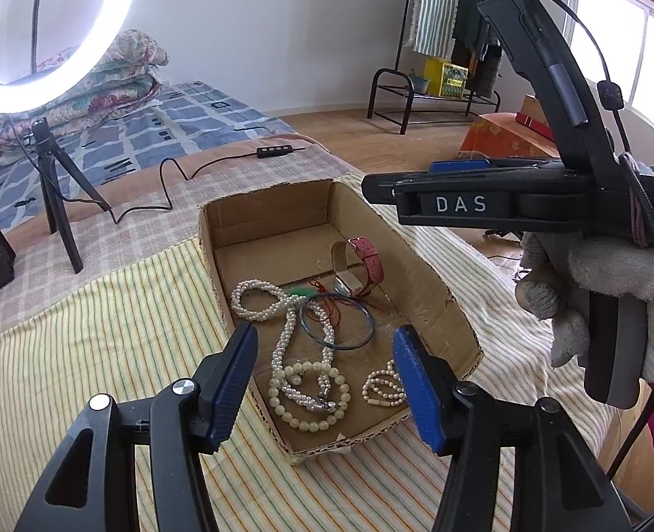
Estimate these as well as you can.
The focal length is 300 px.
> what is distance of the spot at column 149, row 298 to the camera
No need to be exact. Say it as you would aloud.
twenty-seven centimetres
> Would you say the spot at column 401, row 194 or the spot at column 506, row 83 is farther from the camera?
the spot at column 506, row 83
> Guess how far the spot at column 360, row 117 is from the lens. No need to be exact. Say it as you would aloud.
one hundred eighty-four centimetres
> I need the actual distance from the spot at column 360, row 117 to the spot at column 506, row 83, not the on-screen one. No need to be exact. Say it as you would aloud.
one hundred sixty-seven centimetres
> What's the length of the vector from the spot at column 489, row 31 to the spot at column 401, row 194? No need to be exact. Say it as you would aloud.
two hundred twenty-eight centimetres
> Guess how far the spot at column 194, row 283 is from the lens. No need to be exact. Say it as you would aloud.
twenty-nine centimetres
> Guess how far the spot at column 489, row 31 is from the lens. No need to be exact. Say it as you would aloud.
one hundred thirty-five centimetres
